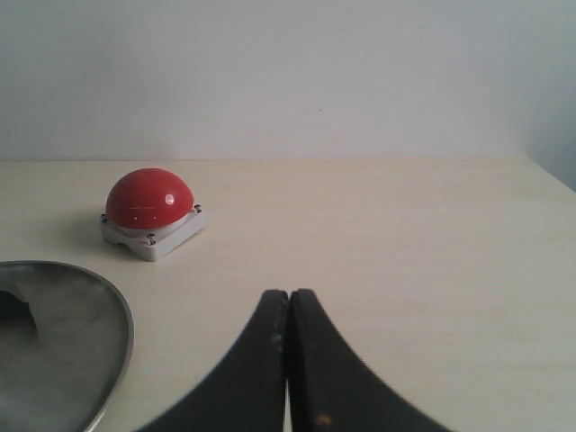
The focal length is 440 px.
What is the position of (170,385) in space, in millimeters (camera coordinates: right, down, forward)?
(-84, 134, 323)

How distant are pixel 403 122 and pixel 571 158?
283 mm

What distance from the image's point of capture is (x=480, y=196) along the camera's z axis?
0.575 m

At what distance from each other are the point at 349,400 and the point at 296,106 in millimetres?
594

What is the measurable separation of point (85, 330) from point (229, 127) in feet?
1.218

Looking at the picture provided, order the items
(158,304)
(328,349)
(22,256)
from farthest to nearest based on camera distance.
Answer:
(22,256) > (158,304) > (328,349)

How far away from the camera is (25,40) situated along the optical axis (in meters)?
0.576

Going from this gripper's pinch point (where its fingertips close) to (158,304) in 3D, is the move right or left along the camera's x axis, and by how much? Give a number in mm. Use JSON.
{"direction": "left", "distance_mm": 113}

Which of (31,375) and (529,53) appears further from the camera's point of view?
(529,53)

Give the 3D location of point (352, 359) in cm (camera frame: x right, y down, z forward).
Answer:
(1.2, 3.0, 8.3)

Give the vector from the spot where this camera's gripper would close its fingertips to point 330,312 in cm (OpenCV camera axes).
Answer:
(3.9, 6.7, 26.7)

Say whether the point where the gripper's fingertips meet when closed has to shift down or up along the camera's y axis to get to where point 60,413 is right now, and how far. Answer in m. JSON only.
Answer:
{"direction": "down", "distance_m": 0.109}

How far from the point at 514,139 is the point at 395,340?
459 mm

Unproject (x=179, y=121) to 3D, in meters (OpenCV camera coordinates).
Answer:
(-0.156, -0.113, 0.647)

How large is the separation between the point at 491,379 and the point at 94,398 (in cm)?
28.2

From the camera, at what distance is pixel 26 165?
659 millimetres

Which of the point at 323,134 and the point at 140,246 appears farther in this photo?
the point at 323,134

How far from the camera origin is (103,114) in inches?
25.10

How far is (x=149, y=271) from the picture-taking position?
17.28 inches

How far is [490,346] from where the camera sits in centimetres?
35.5

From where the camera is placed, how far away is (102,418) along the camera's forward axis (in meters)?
0.299

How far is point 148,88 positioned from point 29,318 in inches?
13.96

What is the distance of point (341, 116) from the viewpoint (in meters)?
0.650

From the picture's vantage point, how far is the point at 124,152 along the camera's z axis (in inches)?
26.44

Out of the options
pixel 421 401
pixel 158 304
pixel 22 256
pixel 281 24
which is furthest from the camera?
pixel 281 24

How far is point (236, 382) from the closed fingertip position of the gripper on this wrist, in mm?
47

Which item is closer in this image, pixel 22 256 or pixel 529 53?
pixel 22 256
